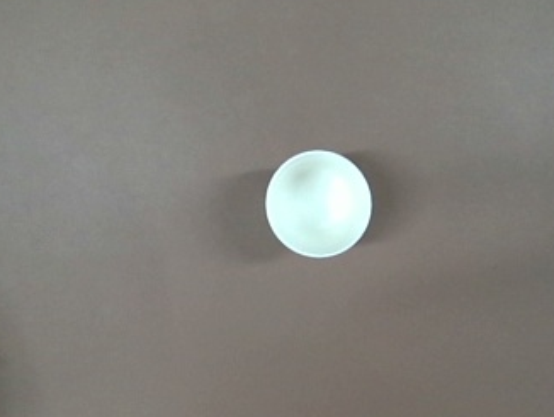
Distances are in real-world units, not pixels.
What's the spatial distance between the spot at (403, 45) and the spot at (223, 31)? 5.8 inches
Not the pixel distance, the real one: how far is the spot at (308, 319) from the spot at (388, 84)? 8.2 inches
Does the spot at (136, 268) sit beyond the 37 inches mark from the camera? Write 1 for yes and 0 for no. 0
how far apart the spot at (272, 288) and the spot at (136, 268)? 4.7 inches
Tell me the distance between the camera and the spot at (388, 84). 22.0 inches
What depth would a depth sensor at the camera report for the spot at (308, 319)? 22.5 inches
